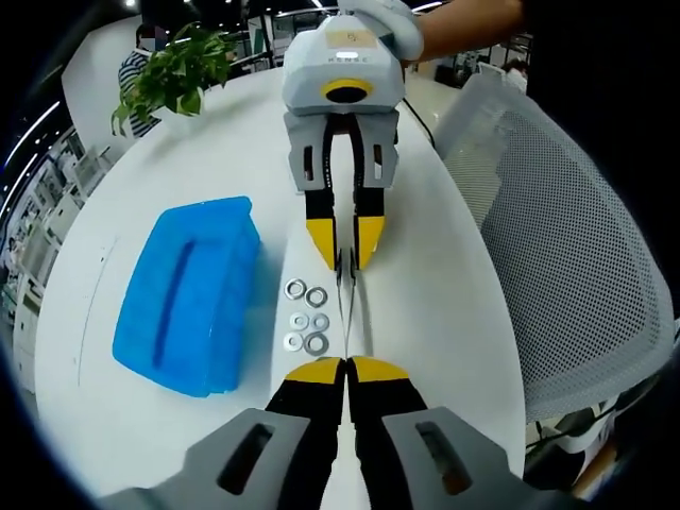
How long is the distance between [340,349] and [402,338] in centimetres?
4.9

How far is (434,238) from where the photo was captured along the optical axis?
217 millimetres

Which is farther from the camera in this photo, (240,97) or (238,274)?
(240,97)

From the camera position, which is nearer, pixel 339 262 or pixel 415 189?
pixel 339 262

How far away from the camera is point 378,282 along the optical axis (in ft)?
0.632

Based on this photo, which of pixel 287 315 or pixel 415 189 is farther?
pixel 415 189

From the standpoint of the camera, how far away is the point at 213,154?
0.356 meters

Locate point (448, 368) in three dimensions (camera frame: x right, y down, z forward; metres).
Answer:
(0.081, 0.087, 0.146)

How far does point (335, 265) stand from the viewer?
0.186 metres

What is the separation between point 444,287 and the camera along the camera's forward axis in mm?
186

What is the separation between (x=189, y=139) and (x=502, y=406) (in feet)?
2.545

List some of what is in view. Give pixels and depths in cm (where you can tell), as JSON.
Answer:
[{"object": "tweezers", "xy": [352, 300], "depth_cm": 18.4}, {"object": "grey mesh chair", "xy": [563, 234]}, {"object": "empty blue container", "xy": [191, 298], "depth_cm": 18.5}]

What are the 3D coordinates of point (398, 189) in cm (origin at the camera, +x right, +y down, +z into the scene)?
(6.6, -8.1, 26.0)

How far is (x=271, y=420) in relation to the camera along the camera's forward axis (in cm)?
5.2

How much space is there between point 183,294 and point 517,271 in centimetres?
35.8

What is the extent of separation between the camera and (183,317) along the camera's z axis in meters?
0.173

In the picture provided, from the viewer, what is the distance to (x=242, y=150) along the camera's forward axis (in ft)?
1.142

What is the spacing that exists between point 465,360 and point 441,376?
0.082 feet
